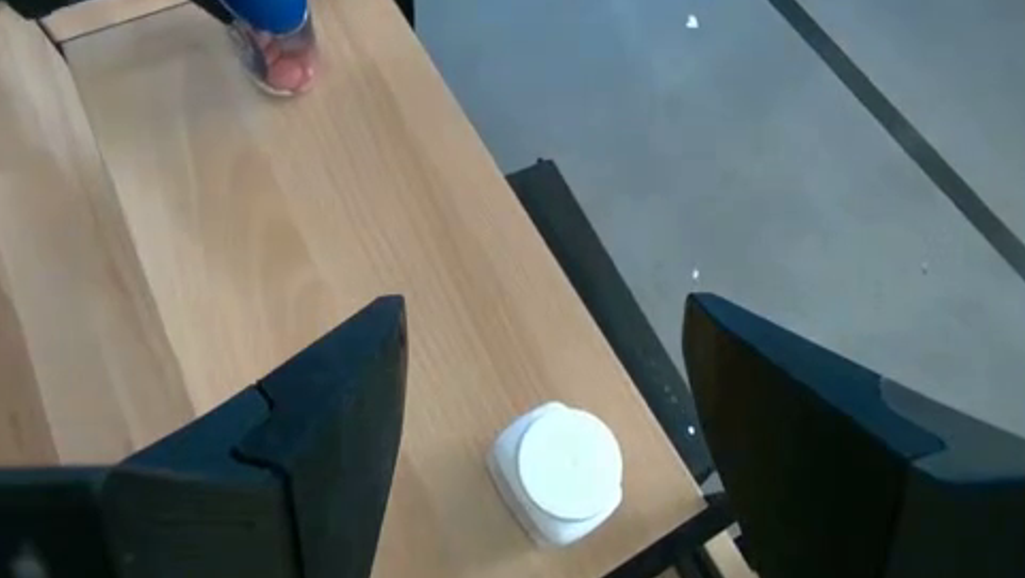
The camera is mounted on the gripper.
A grasp on the round white cap at column 570, row 461 requires a jaw opening of about 38 millimetres.
In camera coordinates, the round white cap at column 570, row 461 has a depth of 249 millimetres.
